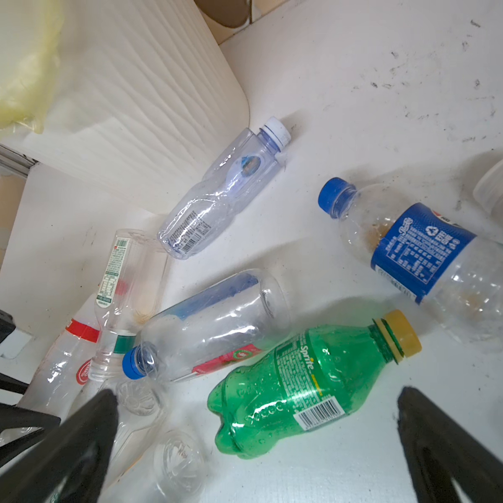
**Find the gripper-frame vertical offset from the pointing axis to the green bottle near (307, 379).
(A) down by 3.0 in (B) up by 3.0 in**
(A)

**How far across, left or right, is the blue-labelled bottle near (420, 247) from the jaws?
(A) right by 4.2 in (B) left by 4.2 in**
(A)

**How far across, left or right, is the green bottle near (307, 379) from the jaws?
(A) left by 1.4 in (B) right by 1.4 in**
(B)

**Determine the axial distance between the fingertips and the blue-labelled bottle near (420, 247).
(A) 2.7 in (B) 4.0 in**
(B)

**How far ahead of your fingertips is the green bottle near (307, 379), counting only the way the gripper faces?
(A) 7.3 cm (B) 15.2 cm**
(A)

